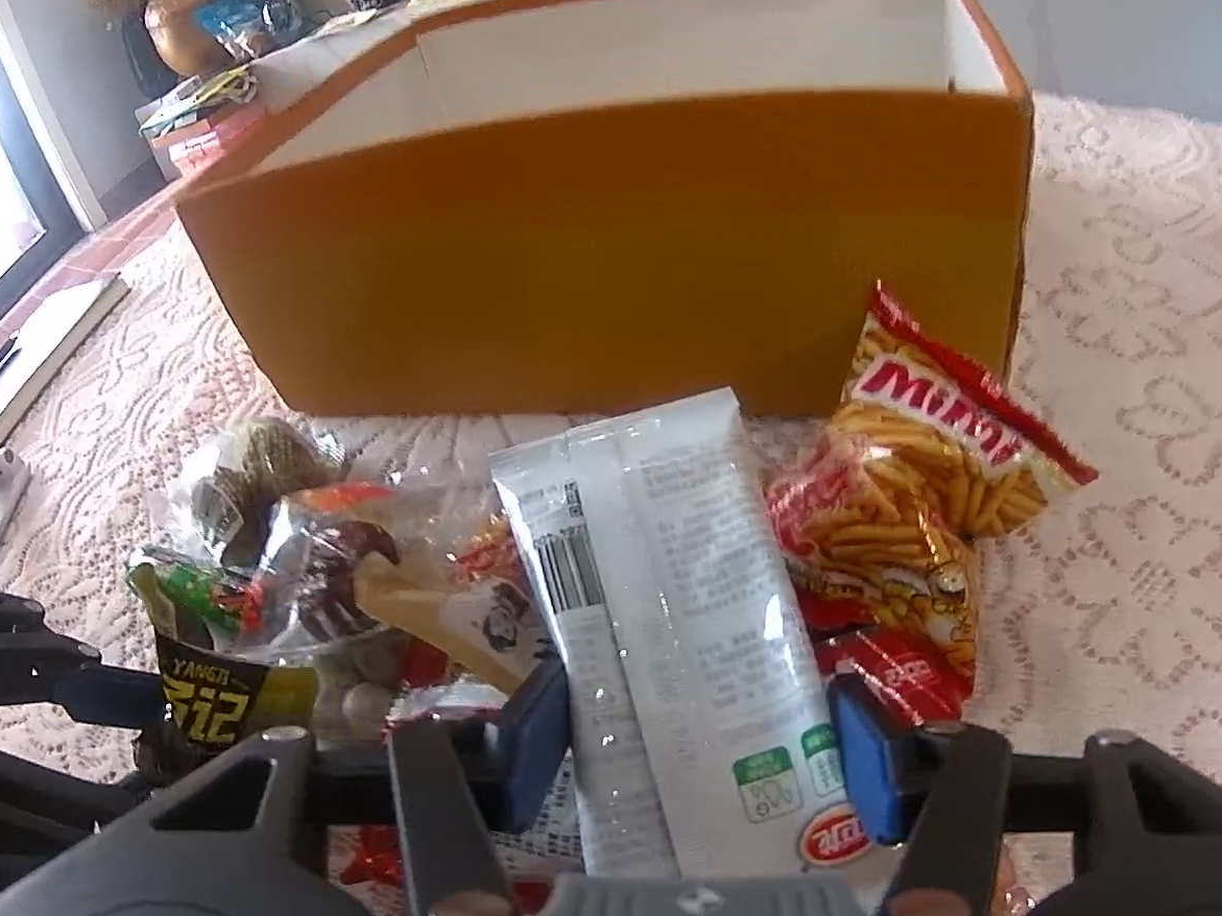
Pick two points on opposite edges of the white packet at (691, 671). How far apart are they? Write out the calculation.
Physical size: about 3.1 cm
Edge pixels: (630, 693), (806, 633)
Size in pixels = sqrt((806 - 630)^2 + (693 - 633)^2) = 186 px
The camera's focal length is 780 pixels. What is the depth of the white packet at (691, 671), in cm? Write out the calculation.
Depth = focal length * physical size / size in pixels = 780 * 3.1 / 186 = 13.0 cm
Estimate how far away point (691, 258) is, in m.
0.217
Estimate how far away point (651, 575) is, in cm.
13.5
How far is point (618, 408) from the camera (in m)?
0.269
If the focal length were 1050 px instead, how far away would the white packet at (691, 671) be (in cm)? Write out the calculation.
Depth = focal length * physical size / size in pixels = 1050 * 3.1 / 186 = 17.5 cm
